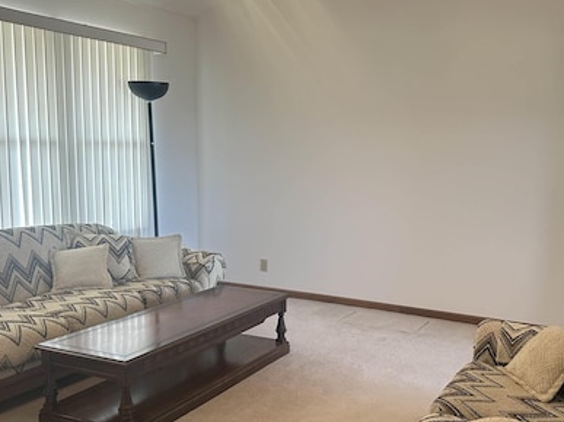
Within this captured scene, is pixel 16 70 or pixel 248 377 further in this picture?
pixel 16 70

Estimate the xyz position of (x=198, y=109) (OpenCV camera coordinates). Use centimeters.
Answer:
(-77, -95, 614)

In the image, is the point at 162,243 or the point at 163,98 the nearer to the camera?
the point at 162,243

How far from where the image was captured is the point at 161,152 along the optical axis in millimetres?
5876

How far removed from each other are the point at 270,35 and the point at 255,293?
2.47 meters

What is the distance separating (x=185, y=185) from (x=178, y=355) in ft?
9.67

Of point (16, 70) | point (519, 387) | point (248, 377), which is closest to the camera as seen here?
point (519, 387)

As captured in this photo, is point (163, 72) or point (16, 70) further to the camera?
point (163, 72)

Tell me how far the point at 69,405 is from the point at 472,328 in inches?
117

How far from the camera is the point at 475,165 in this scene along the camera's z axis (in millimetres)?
4797

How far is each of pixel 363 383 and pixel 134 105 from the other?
3.16 m

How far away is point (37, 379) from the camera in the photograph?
359cm

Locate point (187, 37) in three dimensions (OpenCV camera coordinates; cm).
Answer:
(-85, -158, 599)

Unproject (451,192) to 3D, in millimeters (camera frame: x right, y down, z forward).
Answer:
(1334, -145, 4928)

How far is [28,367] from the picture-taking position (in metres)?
3.55

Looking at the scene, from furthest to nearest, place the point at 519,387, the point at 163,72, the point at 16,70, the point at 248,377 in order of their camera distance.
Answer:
1. the point at 163,72
2. the point at 16,70
3. the point at 248,377
4. the point at 519,387

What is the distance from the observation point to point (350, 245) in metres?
5.48

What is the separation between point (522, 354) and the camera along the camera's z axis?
2765mm

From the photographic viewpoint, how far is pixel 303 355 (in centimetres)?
428

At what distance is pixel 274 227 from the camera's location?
5.85 m

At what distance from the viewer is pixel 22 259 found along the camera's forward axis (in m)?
4.33

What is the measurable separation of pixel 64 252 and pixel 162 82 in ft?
6.14

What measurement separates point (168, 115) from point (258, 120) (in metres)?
0.81
